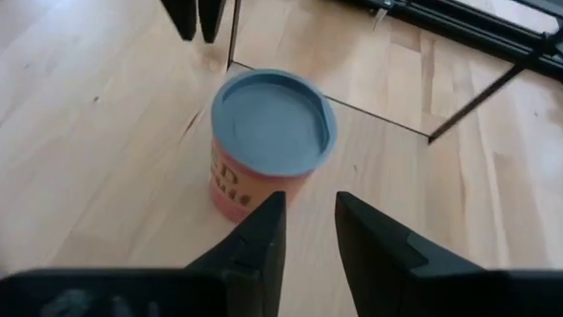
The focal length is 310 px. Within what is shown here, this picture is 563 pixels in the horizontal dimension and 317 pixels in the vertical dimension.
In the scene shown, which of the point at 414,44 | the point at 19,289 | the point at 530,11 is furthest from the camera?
the point at 530,11

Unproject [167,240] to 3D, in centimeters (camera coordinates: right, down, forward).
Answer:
(-8.7, 6.3, 23.8)

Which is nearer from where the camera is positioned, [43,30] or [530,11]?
[43,30]

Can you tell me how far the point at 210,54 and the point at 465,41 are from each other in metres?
0.377

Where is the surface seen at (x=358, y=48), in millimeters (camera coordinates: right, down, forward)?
(100, -144, 405)

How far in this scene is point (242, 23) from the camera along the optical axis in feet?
1.242

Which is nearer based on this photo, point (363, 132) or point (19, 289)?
point (19, 289)

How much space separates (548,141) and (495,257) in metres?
0.209

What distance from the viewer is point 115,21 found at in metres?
0.335

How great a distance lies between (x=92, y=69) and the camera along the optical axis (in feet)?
0.980

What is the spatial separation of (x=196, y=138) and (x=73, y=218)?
11.4 centimetres

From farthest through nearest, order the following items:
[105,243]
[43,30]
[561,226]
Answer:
[561,226], [43,30], [105,243]

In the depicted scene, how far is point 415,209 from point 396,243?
199 mm

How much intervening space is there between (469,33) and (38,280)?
550 mm

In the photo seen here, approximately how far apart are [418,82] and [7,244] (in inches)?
17.32

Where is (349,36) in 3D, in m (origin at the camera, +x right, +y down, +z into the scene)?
(0.091, -0.162, 0.412)

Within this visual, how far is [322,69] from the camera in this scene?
1.217 ft

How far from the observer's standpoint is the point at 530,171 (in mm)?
367

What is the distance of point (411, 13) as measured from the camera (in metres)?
0.450

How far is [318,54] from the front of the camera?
0.382 m

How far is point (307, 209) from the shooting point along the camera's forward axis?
0.754 ft

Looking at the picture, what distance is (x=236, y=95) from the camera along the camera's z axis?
0.516ft

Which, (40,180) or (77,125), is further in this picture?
(77,125)
